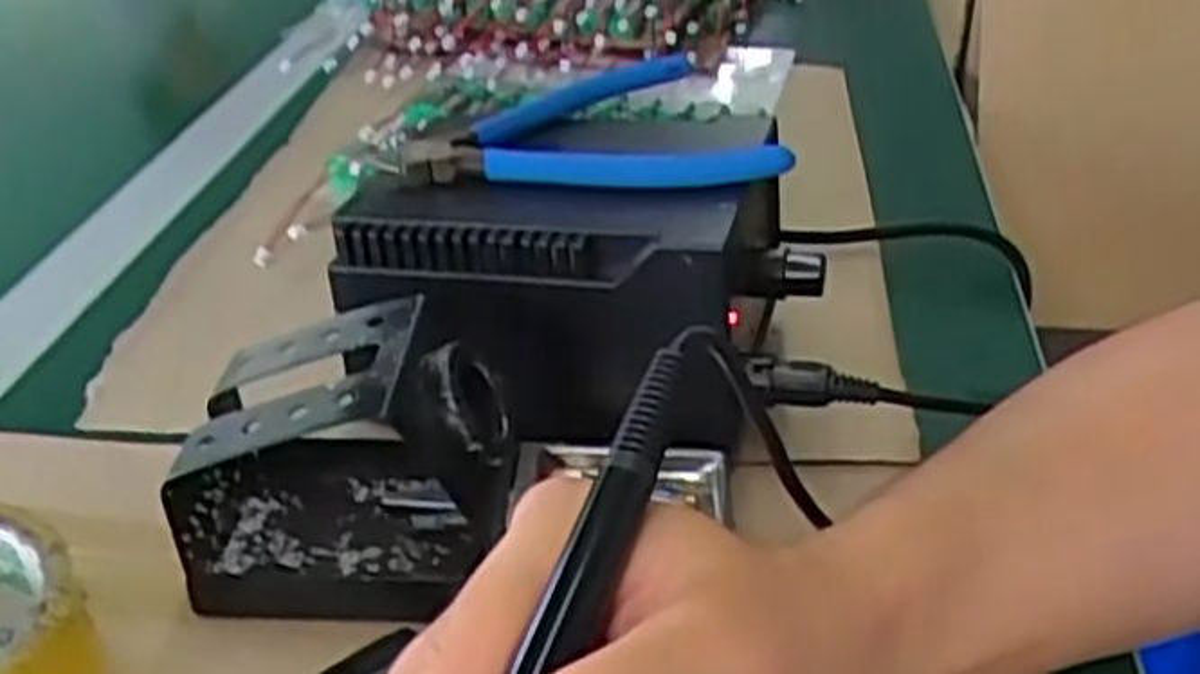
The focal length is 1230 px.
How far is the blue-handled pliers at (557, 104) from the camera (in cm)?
46.2
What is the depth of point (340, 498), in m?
0.336
